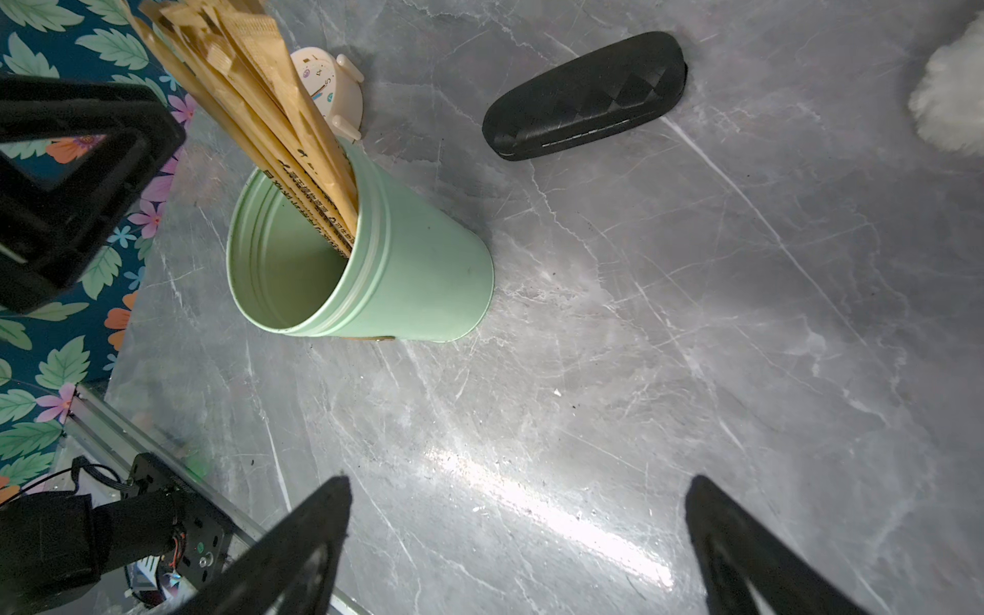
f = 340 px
How much further along its pointing direction must the tool tip go to reach the level of the container at 411,287?
Answer:
0.130 m.
On which side, left or right, of the fingers is the container at 411,287?
Answer:
Left.
